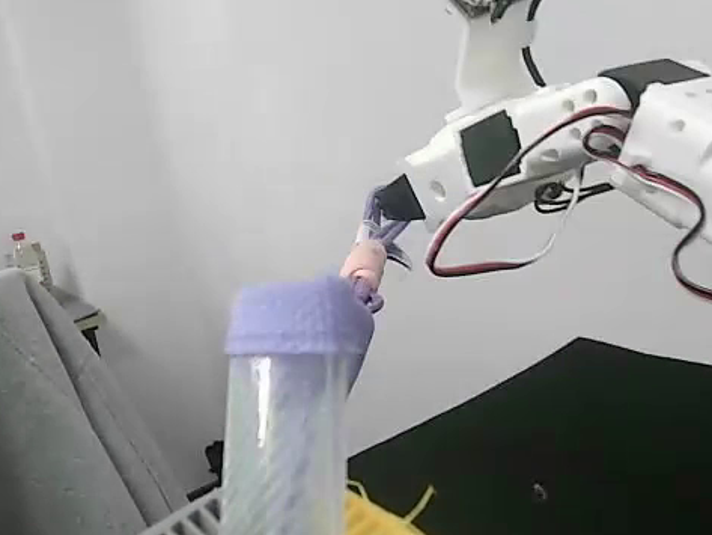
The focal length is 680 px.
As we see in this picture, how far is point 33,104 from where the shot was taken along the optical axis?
1.89 meters

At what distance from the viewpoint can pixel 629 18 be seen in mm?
865

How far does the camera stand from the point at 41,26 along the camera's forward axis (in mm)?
1867

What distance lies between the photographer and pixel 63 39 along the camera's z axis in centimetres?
189.5

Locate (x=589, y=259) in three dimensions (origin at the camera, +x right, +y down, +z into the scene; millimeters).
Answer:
(331, -10, 1013)

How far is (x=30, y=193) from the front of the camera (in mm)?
1917

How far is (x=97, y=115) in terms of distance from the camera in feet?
6.43

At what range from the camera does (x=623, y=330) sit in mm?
998

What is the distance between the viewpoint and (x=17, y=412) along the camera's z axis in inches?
23.29

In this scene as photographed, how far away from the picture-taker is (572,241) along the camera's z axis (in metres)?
1.03
